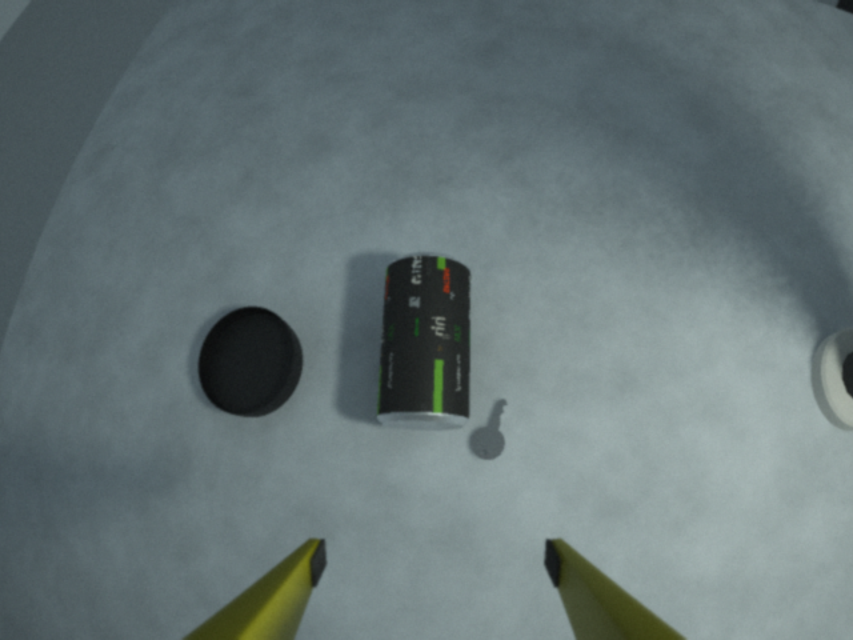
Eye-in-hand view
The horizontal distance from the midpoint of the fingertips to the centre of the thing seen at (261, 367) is 0.227m.
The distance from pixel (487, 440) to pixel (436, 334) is 0.095m.
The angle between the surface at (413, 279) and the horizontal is 9 deg.
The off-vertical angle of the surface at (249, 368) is 90 deg.
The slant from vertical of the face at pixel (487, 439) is 90 deg.
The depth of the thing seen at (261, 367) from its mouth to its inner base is 0.016m.
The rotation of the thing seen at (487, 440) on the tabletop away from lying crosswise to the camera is 85 deg.
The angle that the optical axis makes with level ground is 69 deg.
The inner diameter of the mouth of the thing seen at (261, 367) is 0.093m.
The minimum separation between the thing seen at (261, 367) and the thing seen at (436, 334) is 0.077m.
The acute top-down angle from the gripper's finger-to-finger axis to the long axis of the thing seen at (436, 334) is 88 deg.
